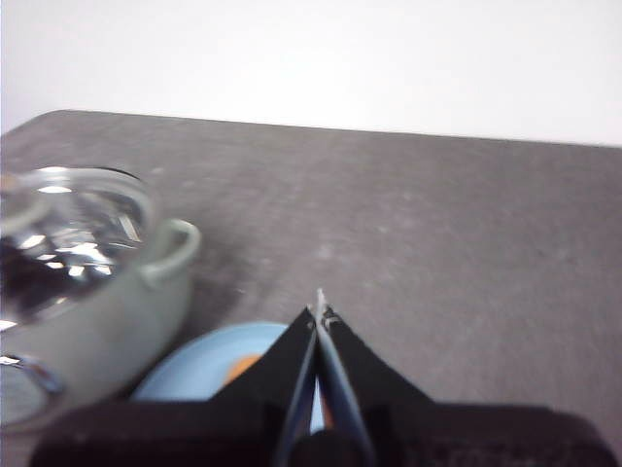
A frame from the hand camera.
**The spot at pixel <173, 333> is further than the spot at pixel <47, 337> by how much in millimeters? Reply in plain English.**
Around 100 mm deeper.

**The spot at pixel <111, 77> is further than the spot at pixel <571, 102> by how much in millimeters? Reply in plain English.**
Around 246 mm deeper.

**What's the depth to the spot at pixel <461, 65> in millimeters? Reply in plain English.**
Around 681 mm.

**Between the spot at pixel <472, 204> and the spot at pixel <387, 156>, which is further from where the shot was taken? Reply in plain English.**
the spot at pixel <387, 156>

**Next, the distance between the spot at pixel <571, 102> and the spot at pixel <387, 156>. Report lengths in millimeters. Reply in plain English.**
Roughly 283 mm.

